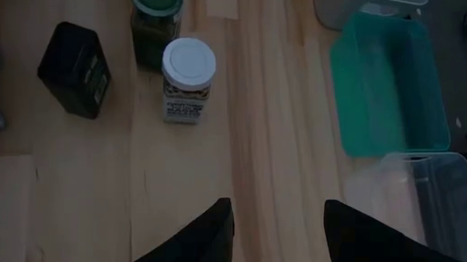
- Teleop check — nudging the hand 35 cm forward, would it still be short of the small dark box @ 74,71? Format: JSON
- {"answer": false}
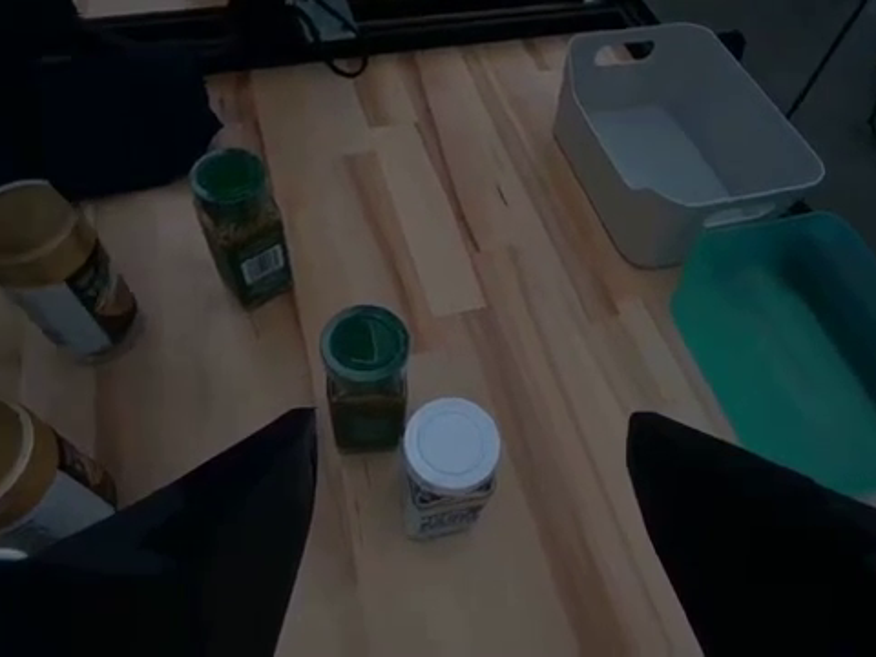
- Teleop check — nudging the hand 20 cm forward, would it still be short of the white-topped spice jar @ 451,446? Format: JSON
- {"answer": false}
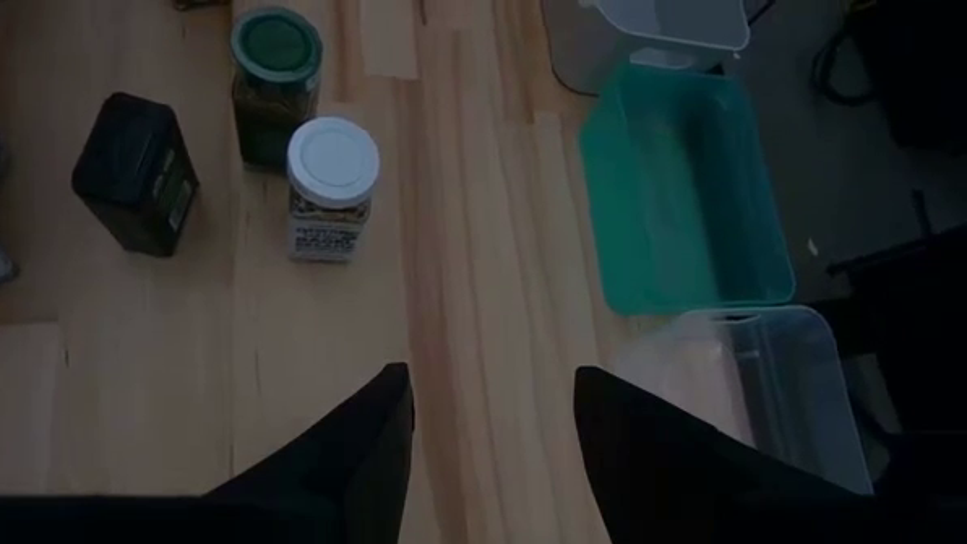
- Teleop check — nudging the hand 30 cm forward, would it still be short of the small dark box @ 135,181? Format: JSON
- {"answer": false}
